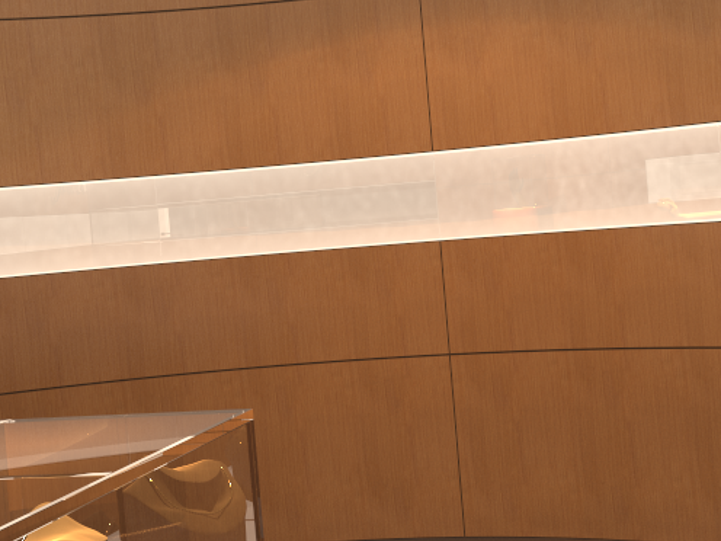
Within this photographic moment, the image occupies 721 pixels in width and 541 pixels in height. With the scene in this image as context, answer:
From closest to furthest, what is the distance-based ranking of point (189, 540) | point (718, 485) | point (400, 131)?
point (189, 540) → point (718, 485) → point (400, 131)

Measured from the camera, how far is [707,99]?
517cm

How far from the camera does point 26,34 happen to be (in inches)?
229

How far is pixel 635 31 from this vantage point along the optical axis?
17.5 ft

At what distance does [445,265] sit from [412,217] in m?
0.27

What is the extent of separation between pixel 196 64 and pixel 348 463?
6.42ft

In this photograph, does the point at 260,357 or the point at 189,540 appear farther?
the point at 260,357

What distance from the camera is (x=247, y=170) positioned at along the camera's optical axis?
19.5 feet

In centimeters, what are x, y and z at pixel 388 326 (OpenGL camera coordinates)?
(13, -25, -589)

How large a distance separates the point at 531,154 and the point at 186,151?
5.17 ft

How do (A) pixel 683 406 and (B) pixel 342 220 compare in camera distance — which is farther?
(B) pixel 342 220

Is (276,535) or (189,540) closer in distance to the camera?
(189,540)

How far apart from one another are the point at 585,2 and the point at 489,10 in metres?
0.44

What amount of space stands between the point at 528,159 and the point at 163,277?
1748mm

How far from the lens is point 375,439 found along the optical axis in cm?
594

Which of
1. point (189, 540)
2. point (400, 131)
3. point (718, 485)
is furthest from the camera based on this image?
point (400, 131)

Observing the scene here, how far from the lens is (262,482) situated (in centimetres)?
601

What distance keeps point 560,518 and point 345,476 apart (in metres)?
1.00

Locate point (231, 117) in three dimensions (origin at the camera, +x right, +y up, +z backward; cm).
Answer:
(-59, 71, -593)

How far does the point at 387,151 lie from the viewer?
584cm

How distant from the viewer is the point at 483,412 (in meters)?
5.79

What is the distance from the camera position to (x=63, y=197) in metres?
5.87

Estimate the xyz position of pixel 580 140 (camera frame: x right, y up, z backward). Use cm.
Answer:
(95, 56, -551)
